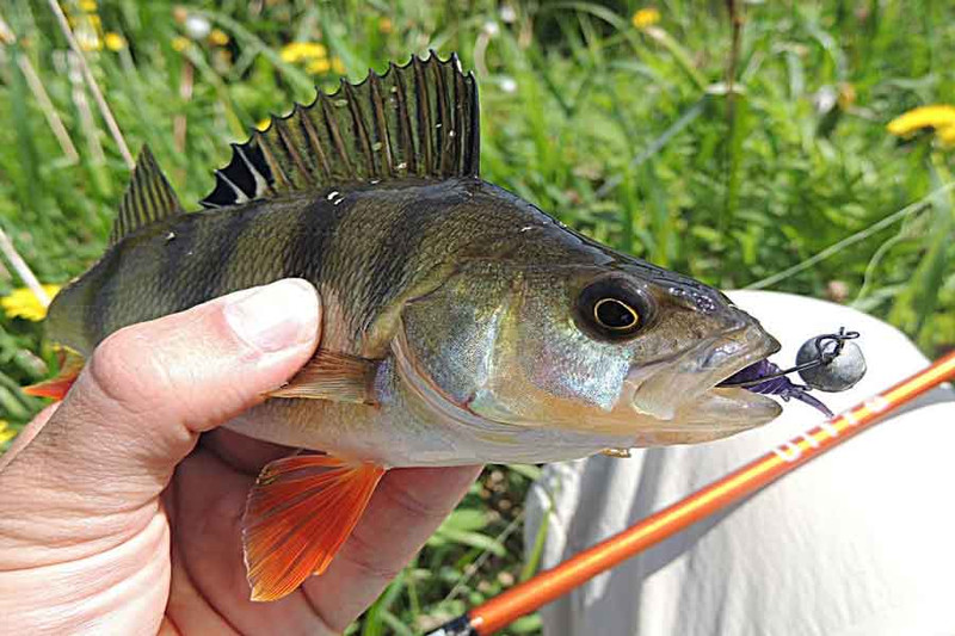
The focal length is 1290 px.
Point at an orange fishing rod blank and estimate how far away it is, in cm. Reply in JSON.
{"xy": [697, 502], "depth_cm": 24.6}
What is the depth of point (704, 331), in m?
0.179
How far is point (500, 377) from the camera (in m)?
0.189
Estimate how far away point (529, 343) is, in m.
0.188
